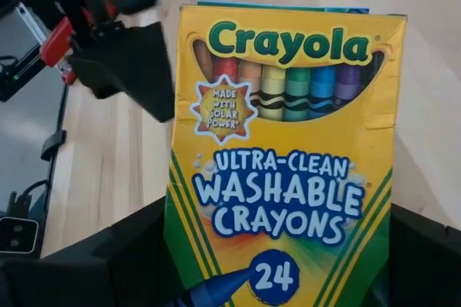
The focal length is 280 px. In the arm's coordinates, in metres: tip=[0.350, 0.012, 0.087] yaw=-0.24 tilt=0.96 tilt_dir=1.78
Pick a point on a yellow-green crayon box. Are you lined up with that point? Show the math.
Yellow-green crayon box: at (276, 231)
Going straight down, the gripper lands at: (265, 201)
Gap right in the picture ≈ 0.013 m
Gap up in the picture ≈ -0.016 m
Picture right, in the arm's axes = (cos(yaw), sin(yaw)) = (cos(-0.24), sin(-0.24)) = (0.971, -0.238)
Picture up, in the arm's axes = (-sin(yaw), cos(yaw)) = (0.238, 0.971)
Move = gap right · picture right + gap up · picture up = 0.013 · (0.971, -0.238) + (-0.016) · (0.238, 0.971) = (0.009, -0.019) m
Target = tip + move = (0.350, 0.012) + (0.009, -0.019) = (0.359, -0.007) m
Length of the move = √(0.009² + (-0.019)²) = 0.021 m
Lined up (within 0.02 m)? 0.021 ≥ 0.02, so no
